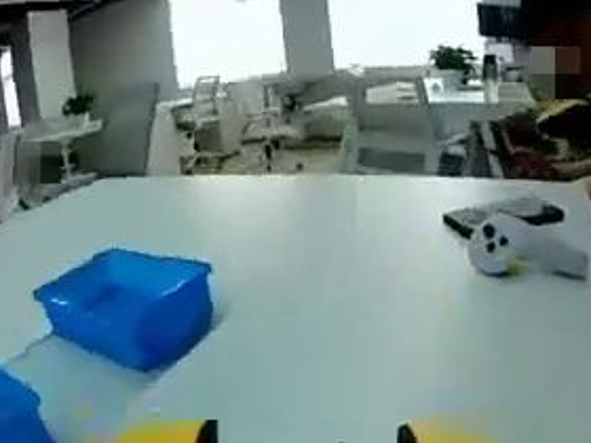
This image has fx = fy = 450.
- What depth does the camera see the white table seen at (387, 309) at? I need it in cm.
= 41.8
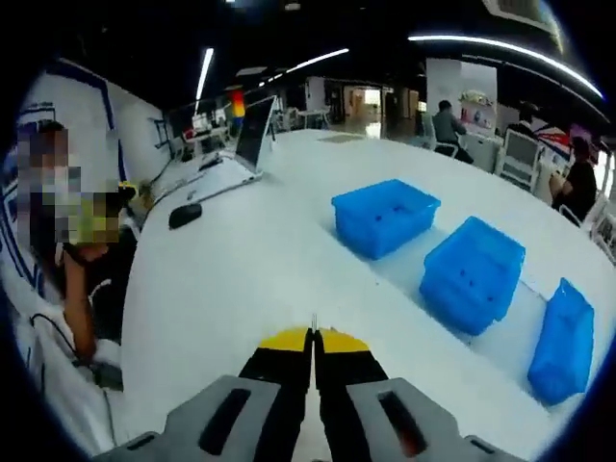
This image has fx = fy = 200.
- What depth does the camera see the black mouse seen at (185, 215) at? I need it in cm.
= 43.0
